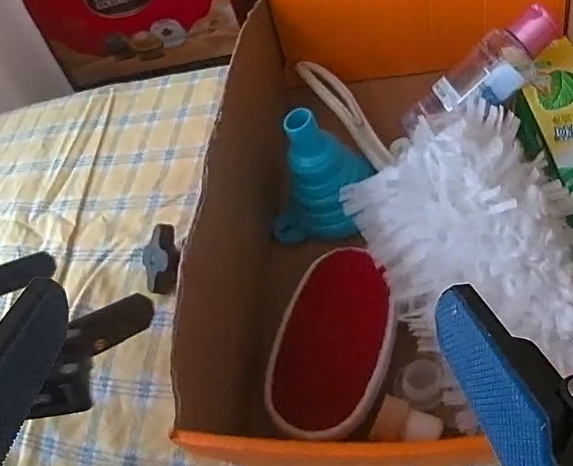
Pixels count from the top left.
- Guess how far point (392, 17) is from the lens. Tell me briefly.
- Looks like 315 mm.
- Which is closer to the camera if you compare point (371, 200) and point (308, 6)? Tell me briefly.
- Point (371, 200) is in front.
- Point (28, 344) further away than point (273, 170)? Yes or no?
- No.
- Quick one: point (98, 262) or point (559, 299), which is farther out from the camera? Tell me briefly.
- Farther: point (98, 262)
- Q: distance between point (308, 6) and point (98, 262)? Tell me briefly.
- About 233 mm, straight-line.
- Between point (28, 344) and point (392, 17), how far is it? Tell me briefly.
- Around 315 mm.
